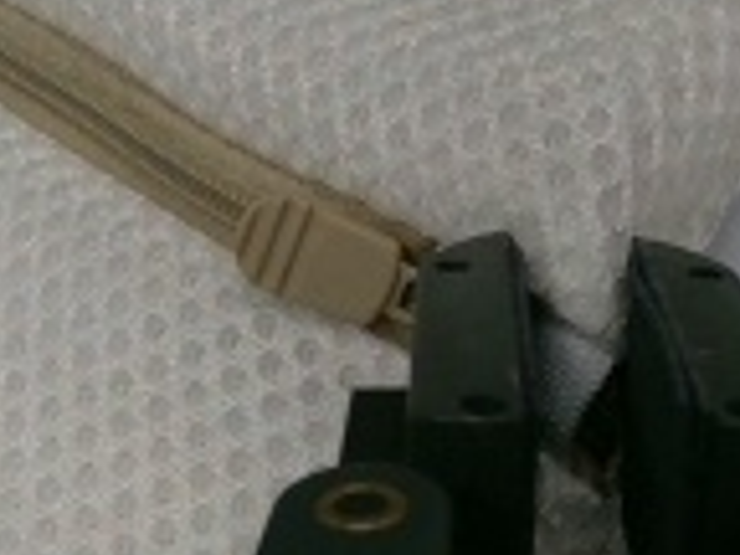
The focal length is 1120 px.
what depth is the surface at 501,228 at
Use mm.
113 millimetres
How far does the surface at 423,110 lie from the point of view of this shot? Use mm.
119 millimetres
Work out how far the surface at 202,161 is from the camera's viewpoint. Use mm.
134 millimetres
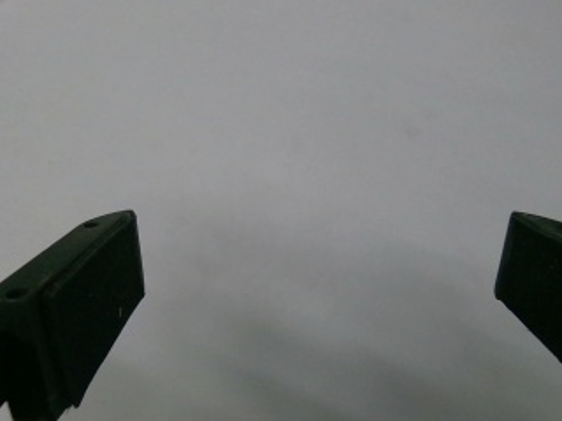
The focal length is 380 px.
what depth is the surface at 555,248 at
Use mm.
73 millimetres
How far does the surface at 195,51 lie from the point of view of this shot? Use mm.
219 millimetres
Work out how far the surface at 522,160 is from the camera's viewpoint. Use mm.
178 millimetres
